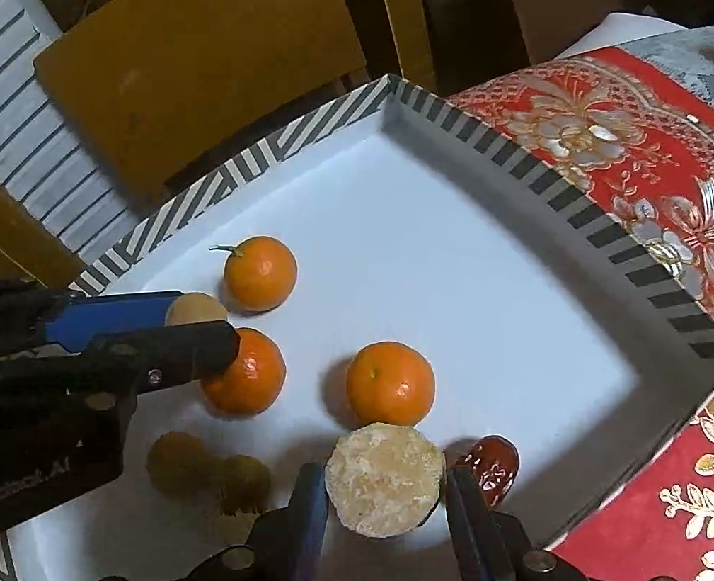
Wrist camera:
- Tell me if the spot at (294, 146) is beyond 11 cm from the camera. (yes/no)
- Yes
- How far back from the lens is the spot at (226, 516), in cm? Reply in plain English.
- The camera is separated from the spot at (226, 516) by 12.8 cm.
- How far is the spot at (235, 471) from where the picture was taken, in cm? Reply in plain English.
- The spot at (235, 471) lies at roughly 14.4 cm from the camera.
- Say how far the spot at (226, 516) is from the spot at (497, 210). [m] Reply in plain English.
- The direct distance between the spot at (226, 516) and the spot at (497, 210) works out to 0.174 m.
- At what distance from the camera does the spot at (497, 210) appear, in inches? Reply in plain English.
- The estimated depth of the spot at (497, 210) from the camera is 7.8 in.
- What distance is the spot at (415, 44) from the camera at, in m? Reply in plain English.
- The range from the camera to the spot at (415, 44) is 0.669 m.
